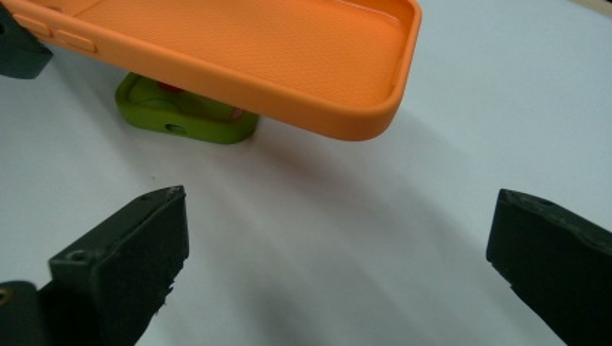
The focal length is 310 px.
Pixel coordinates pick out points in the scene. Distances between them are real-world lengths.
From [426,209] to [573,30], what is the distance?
0.23 meters

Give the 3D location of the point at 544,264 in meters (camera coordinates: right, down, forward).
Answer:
(0.053, 0.020, 0.069)

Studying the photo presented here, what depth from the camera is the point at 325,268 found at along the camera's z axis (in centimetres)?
13.3

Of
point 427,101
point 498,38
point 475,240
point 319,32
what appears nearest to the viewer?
point 319,32

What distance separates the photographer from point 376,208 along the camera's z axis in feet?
0.49

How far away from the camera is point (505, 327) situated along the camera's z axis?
4.84 inches

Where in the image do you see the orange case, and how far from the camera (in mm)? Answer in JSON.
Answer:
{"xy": [274, 49], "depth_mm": 106}

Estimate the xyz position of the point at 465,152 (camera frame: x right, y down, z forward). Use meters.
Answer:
(0.088, -0.011, 0.172)

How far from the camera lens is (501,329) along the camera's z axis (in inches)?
4.82

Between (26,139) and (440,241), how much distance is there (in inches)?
8.39

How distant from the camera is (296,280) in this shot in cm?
12.9

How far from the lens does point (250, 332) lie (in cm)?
11.8

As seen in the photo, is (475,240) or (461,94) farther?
(461,94)

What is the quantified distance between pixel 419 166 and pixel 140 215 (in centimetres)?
13.7

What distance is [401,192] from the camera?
156mm

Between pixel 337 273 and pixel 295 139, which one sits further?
pixel 295 139

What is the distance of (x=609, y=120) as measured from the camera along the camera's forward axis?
192 mm

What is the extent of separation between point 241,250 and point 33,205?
98mm
